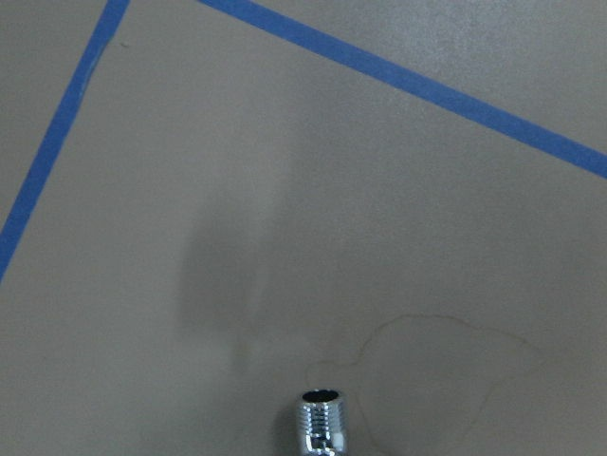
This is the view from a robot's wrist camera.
**how far away is the surface at column 531, row 393 from the camera in this shot
No need to be exact. Answer in a sentence.**
Along the camera's viewing axis, the surface at column 531, row 393 is 201 mm out.

**How far off is the surface at column 80, row 255 from whoever took this picture? No need to be exact. Answer in a sentence.**
In camera coordinates, the surface at column 80, row 255 has a depth of 207 mm.

**What's the distance from my viewpoint to the surface at column 238, row 423? No need to be exact. Answer in a sentence.**
The surface at column 238, row 423 lies at roughly 204 mm from the camera.

**Compute the depth of the surface at column 417, row 88 in camera coordinates. No need to be exact. Answer in a sentence.**
The depth at the surface at column 417, row 88 is 205 mm.

